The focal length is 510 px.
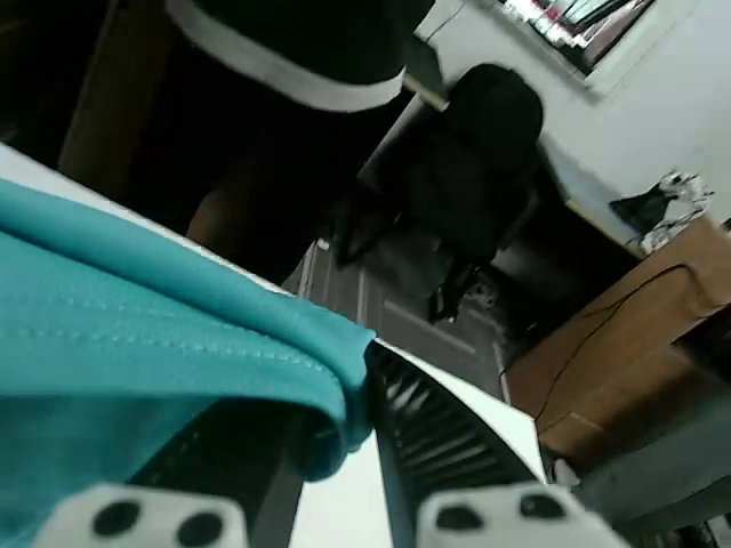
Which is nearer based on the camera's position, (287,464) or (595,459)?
(287,464)

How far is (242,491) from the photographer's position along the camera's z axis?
0.081 meters

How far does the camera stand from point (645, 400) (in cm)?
165.6

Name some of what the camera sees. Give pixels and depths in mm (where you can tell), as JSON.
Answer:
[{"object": "wooden desk", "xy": [641, 331], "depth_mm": 1594}, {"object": "black office chair", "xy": [479, 148], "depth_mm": 1961}, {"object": "bright window", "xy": [581, 22]}]

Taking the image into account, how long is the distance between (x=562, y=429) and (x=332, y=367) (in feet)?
6.040

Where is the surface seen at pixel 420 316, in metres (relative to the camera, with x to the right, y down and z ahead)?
(0.164, 0.163, 1.981)

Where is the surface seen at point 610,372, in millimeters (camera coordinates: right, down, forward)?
(733, 310, 1631)

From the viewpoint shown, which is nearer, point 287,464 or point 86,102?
point 287,464

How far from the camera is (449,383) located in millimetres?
644

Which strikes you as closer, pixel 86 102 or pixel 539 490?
pixel 539 490

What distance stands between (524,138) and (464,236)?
47.4cm

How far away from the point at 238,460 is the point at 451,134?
1.961m

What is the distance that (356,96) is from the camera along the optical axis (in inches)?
28.65

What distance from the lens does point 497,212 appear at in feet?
6.527

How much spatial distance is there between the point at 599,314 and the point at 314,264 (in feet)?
3.287

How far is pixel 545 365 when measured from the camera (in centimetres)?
189.2

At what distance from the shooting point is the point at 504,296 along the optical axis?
247.1cm

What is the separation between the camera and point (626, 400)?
5.455ft
